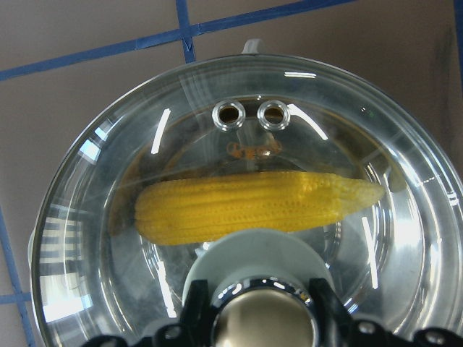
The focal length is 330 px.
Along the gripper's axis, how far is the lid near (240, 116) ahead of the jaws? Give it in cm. 5.7 centimeters.
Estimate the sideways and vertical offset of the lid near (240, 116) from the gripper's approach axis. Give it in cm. 0.8 centimeters left / 9.0 centimeters up.
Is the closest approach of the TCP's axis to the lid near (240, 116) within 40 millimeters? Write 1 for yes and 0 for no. 0
